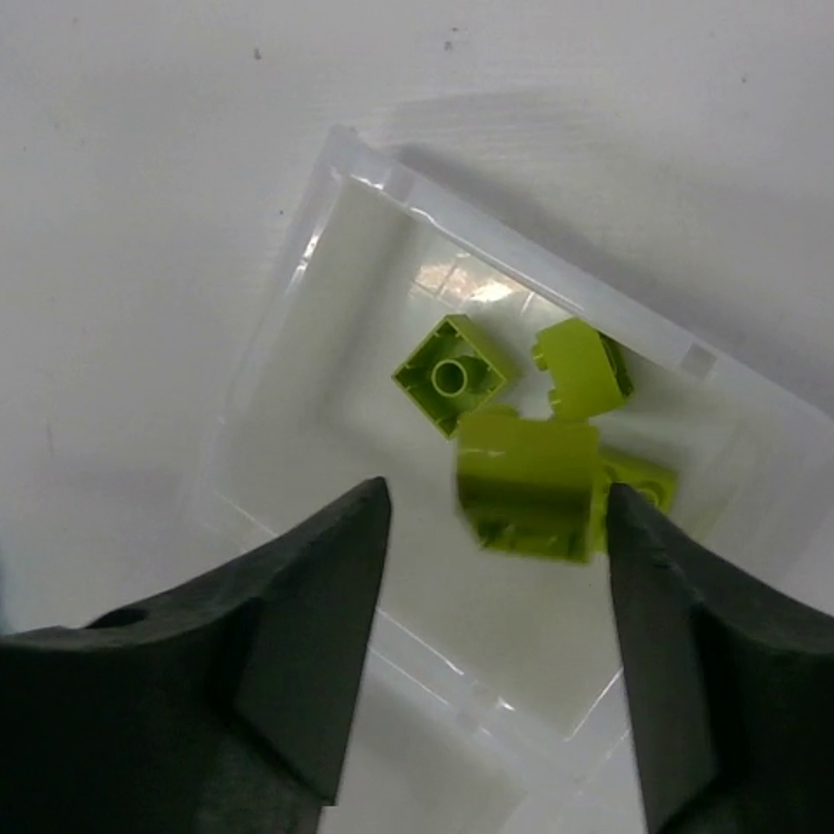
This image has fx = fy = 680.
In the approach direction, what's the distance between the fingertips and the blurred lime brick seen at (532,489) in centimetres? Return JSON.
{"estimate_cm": 1.3}
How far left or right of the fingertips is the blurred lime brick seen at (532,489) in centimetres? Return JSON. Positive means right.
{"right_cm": 0.9}
